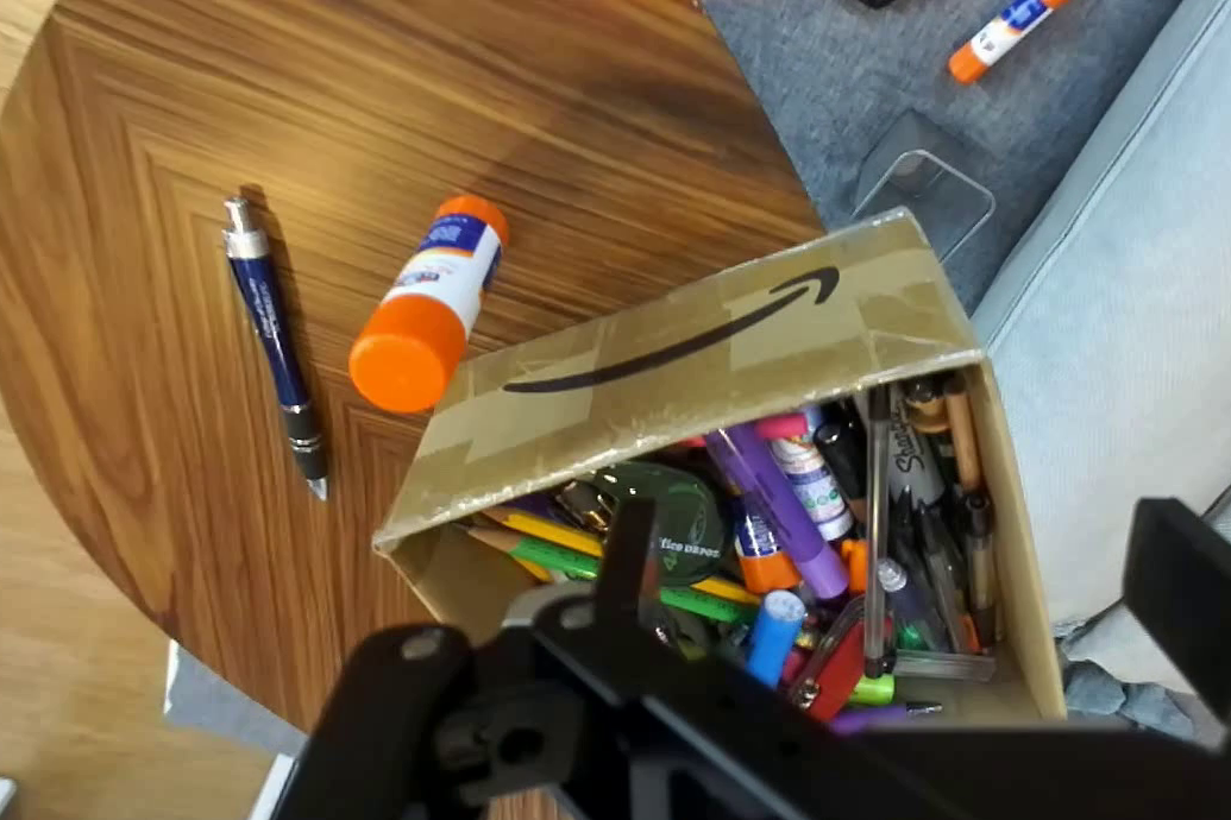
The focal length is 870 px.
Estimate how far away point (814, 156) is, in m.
0.778
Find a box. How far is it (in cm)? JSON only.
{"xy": [823, 322], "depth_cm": 27.9}
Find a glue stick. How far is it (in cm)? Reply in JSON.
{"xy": [410, 342], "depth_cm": 24.2}
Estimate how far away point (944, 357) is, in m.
0.244
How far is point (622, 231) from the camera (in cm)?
33.7
